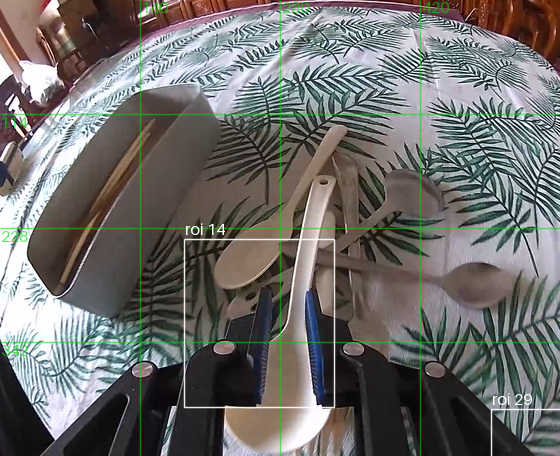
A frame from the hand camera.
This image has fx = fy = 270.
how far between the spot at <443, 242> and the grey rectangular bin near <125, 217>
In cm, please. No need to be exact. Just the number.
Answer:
21
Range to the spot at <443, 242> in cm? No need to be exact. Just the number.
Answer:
15
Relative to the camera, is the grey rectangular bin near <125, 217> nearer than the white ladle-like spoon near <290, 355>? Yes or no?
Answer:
No.
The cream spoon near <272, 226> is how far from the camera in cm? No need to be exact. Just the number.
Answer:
17
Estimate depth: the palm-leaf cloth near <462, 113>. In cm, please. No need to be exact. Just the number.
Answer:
20
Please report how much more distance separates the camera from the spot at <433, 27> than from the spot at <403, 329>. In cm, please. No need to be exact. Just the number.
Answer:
18
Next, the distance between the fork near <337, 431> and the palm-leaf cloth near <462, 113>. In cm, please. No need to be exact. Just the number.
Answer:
28
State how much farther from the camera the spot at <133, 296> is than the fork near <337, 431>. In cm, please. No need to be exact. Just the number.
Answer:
7
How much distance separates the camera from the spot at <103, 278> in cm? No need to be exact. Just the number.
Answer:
15
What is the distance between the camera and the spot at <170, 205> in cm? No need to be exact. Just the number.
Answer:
20
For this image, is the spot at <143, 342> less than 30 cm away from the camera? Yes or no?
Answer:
Yes.
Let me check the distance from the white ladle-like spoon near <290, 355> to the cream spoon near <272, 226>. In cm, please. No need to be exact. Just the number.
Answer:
8
